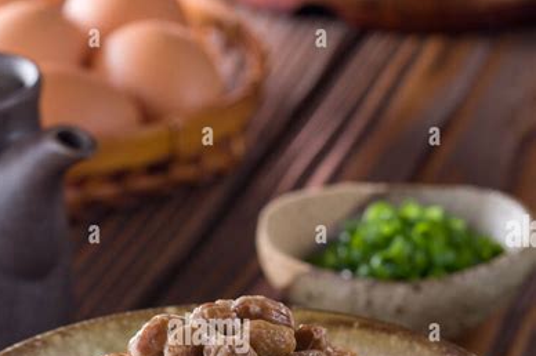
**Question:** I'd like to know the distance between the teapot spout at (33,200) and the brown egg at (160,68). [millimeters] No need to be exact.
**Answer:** 131 millimeters

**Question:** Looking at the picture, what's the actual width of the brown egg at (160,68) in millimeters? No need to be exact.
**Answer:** 46 millimeters

